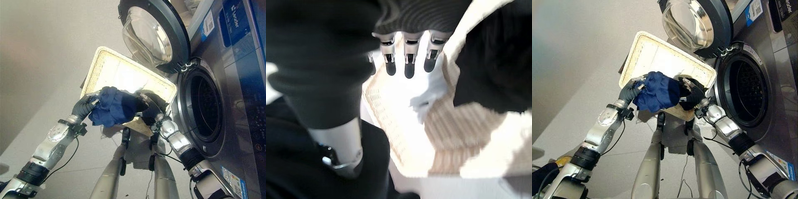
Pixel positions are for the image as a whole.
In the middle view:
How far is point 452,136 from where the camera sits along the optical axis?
30.9 centimetres

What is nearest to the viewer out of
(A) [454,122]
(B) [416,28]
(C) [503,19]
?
(B) [416,28]

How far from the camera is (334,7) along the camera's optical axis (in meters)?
0.05

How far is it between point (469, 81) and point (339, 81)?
0.631 ft

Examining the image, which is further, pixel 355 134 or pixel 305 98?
pixel 355 134

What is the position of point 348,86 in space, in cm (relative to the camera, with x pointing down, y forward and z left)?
(-1.0, 6.9, 2.3)

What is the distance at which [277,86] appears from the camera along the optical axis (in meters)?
0.06

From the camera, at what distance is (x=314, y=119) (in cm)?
7.7

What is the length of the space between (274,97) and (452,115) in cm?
31.0

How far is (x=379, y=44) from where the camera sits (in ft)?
0.22

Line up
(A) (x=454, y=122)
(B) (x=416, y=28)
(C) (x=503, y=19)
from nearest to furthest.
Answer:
(B) (x=416, y=28)
(C) (x=503, y=19)
(A) (x=454, y=122)

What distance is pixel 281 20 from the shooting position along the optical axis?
0.04m

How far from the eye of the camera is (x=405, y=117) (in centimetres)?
37.3

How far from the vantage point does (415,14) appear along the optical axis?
77mm

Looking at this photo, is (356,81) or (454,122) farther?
(454,122)

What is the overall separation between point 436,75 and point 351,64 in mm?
274

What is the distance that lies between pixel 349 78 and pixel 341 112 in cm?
2.4

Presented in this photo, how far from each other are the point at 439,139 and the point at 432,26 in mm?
291

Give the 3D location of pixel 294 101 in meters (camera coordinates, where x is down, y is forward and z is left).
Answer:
(-0.002, 0.068, 0.051)

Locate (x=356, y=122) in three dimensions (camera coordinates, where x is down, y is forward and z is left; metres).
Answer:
(0.012, 0.100, 0.027)

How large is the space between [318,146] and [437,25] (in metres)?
0.12

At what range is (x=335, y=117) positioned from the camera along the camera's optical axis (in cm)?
8.1

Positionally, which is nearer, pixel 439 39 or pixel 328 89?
pixel 328 89
